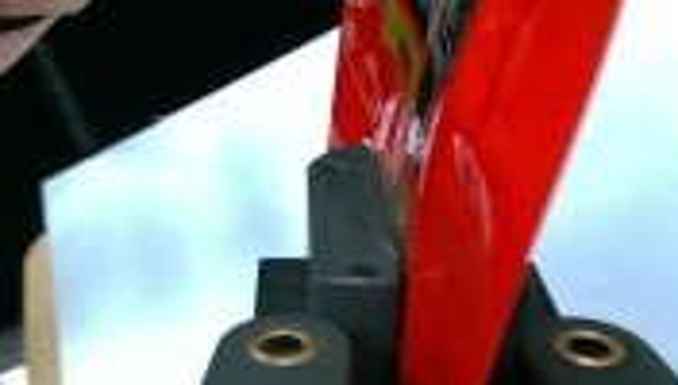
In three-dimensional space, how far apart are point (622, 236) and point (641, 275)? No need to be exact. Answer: About 16 mm.
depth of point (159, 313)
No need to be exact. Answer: It's about 292 mm away.
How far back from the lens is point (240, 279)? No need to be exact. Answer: That's 289 mm.
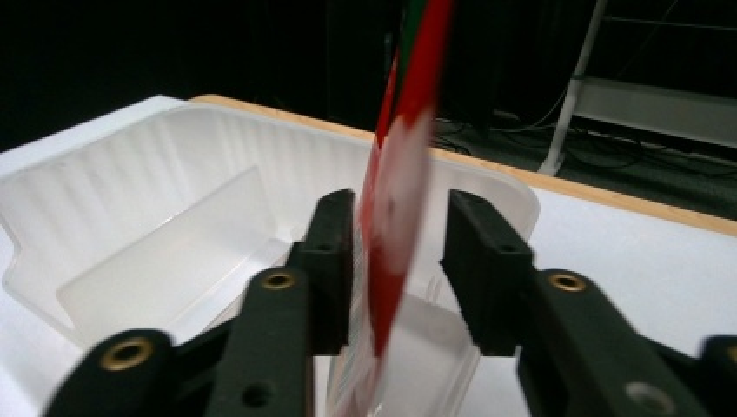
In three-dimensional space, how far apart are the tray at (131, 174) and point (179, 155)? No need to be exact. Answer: About 34 mm.
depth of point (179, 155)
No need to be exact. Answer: It's about 258 mm away.
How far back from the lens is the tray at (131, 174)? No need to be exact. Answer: That's 233 mm.
